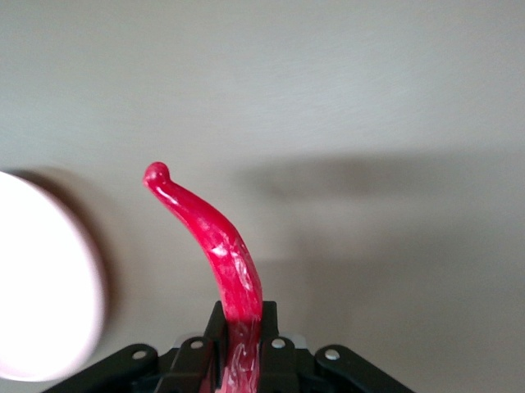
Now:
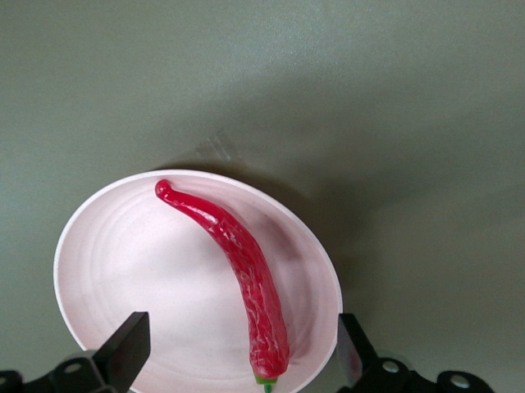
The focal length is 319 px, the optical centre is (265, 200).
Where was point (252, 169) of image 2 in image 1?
[81, 195]
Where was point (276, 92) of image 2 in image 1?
[106, 150]
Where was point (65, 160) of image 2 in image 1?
out of view
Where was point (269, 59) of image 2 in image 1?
[106, 126]
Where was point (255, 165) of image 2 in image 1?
[83, 193]
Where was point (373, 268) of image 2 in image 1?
[146, 300]
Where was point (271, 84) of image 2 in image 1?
[104, 143]
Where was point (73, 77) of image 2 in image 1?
out of view
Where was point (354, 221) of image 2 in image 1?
[139, 260]
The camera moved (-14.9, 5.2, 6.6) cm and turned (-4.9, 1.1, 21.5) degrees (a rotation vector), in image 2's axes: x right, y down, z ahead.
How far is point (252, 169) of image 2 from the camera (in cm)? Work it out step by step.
In image 1: (81, 195)
Lens distortion: small
Corrected for the turn = (81, 195) rotated by (4.9, -1.1, -21.5) degrees = (80, 238)
Disparity in x = 80 − 252 = -172 px
Pixels from centre = 80 − 265 = -185 px
Depth = (focal length × move right − pixels from centre × move ahead) ÷ disparity = (319 × (-14.9) − (-185) × 6.6) ÷ (-172) = (-4753.1 − (-1221)) ÷ (-172) = -3532.1 ÷ (-172) = 20.5 cm
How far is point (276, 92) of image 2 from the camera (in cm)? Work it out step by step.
In image 1: (106, 150)
Lens distortion: small
Corrected for the turn = (106, 150) rotated by (4.9, -1.1, -21.5) degrees = (84, 186)
Disparity in x = 84 − 276 = -192 px
Pixels from centre = 84 − 265 = -181 px
Depth = (focal length × move right − pixels from centre × move ahead) ÷ disparity = (319 × (-14.9) − (-181) × 6.6) ÷ (-192) = (-4753.1 − (-1194.6)) ÷ (-192) = -3558.5 ÷ (-192) = 18.5 cm
